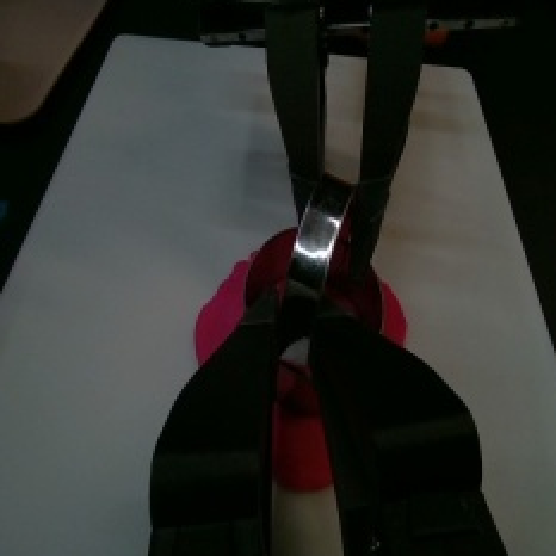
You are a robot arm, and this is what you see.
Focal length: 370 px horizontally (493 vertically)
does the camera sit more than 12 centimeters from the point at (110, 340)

yes

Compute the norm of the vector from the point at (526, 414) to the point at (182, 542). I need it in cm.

Close to 17 centimeters.

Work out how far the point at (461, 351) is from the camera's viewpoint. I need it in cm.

The camera is 18 centimeters from the point at (461, 351).

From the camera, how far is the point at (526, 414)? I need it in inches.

7 inches from the camera.

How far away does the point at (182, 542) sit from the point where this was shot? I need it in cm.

Roughly 7 centimeters from the viewpoint.

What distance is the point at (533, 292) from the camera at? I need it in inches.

I'd say 8 inches.

